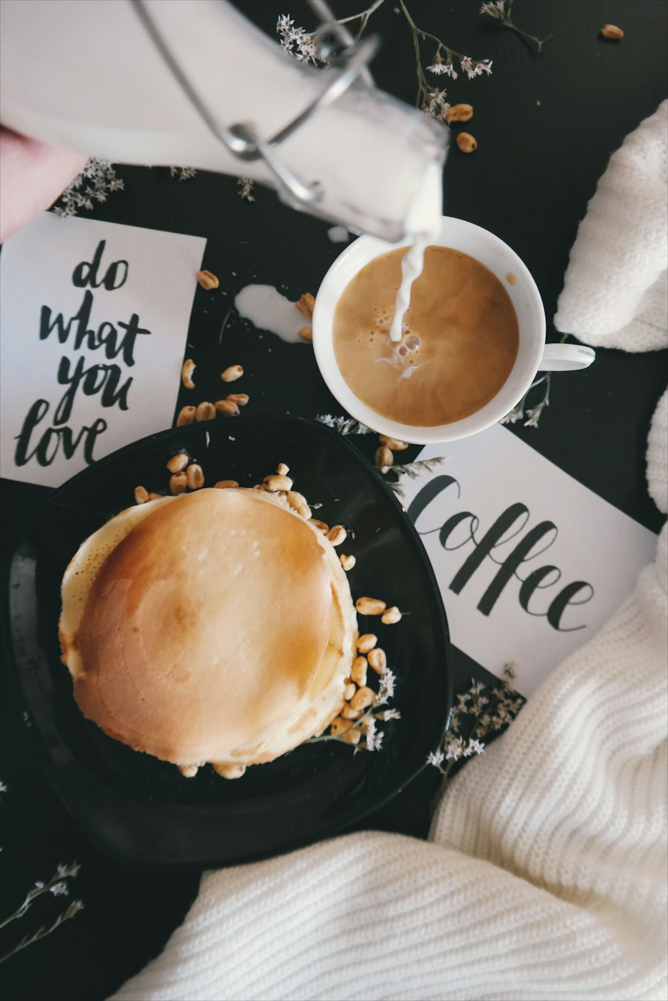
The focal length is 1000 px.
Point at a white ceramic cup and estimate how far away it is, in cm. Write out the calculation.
Location: (519, 298)
Edge pixels: (312, 326), (593, 352)
Apparent size = √((593 - 312)² + (352 - 326)²) = 282 px
Physical size ≈ 11.6 cm
Distance from the camera = focal length · physical size / apparent size = 1000 · 11.6 / 282 = 41.1 cm
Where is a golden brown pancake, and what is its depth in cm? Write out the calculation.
Location: (208, 628)
Edge pixels: (62, 618), (351, 638)
Apparent size = √((351 - 62)² + (638 - 618)²) = 290 px
Physical size ≈ 11.7 cm
Distance from the camera = focal length · physical size / apparent size = 1000 · 11.7 / 290 = 40.3 cm
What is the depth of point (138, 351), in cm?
46.4
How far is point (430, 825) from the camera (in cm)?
46.2
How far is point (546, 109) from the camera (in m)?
0.467
